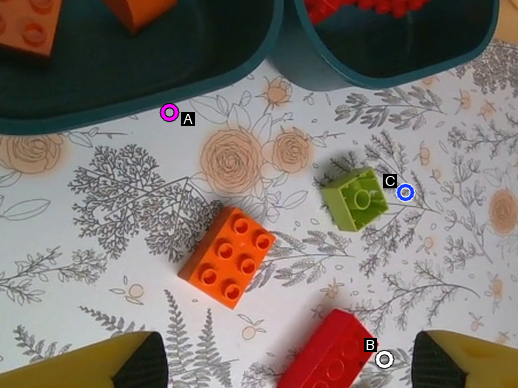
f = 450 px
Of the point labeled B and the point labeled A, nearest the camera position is the point labeled A.
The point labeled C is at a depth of 0.33 metres.
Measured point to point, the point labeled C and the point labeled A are 0.18 metres apart.
